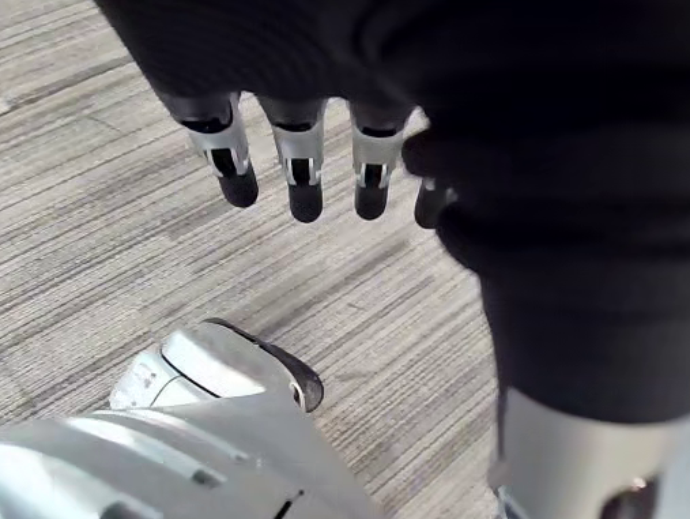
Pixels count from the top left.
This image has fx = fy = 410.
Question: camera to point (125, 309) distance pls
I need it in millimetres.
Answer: 520 mm

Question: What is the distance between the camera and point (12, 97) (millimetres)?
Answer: 553 mm

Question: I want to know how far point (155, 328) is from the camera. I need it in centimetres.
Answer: 52.2 cm

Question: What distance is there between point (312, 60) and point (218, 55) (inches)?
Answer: 0.7 in

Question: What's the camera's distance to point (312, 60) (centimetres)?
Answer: 6.8 cm

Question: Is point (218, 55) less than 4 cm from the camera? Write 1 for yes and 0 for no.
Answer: 0

